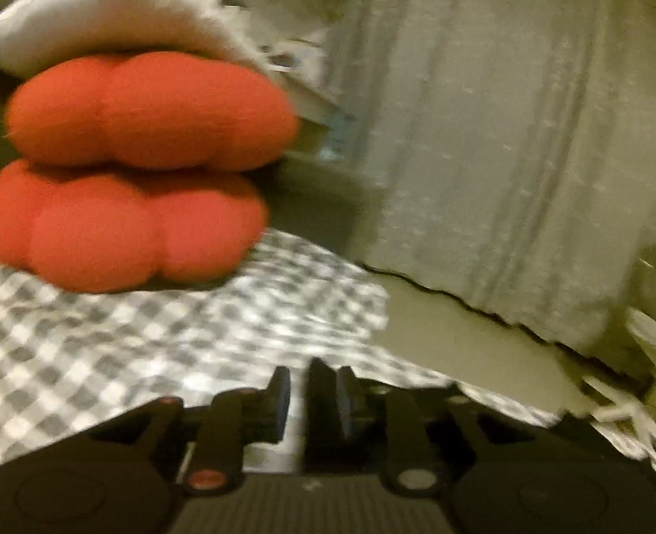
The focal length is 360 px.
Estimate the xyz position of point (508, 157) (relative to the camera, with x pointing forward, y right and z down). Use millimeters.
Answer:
(1520, 867, -532)

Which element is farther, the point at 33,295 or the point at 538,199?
the point at 538,199

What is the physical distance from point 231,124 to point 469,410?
0.310 metres

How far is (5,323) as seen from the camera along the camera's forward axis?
7.64 inches

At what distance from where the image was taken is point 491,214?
1613 millimetres

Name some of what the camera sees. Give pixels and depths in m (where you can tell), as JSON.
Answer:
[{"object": "grey-and-white checked cloth", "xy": [123, 336], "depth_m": 0.247}, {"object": "white pillow", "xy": [89, 13]}]

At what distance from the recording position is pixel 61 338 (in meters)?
0.204

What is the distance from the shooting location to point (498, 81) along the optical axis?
4.705ft

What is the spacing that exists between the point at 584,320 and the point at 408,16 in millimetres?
1795

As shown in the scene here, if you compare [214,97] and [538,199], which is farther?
[538,199]

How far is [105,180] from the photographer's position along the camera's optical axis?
11.24 inches

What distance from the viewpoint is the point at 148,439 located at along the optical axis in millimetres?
67

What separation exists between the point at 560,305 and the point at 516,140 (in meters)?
0.850

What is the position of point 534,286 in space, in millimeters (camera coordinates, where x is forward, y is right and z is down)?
(1595, 1035, 81)

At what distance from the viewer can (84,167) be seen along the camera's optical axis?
292 mm

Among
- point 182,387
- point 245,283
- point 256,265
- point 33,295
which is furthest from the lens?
point 256,265

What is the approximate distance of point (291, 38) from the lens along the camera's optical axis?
62.78 inches

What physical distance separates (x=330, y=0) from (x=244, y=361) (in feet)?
6.253
